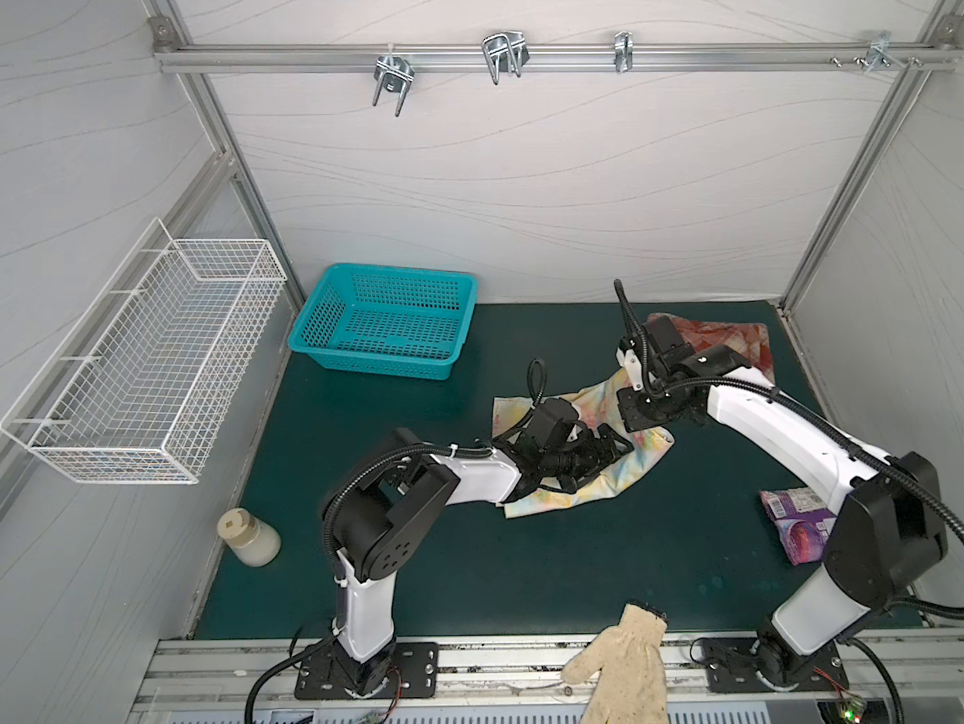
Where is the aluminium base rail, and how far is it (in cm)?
(187, 672), 76.4 cm
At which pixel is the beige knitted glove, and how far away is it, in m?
(626, 710), 0.719 m
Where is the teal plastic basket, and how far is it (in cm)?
(382, 321), 120.5 cm
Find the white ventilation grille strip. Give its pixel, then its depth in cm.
(685, 719), 72.0 cm
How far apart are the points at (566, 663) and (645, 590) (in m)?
0.167
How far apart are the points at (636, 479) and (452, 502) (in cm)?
44.6
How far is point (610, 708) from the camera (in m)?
0.720
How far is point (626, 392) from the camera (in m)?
0.785
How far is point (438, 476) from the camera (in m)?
0.518
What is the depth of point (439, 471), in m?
0.521
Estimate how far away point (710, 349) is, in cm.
64.2
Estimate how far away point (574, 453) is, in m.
0.817
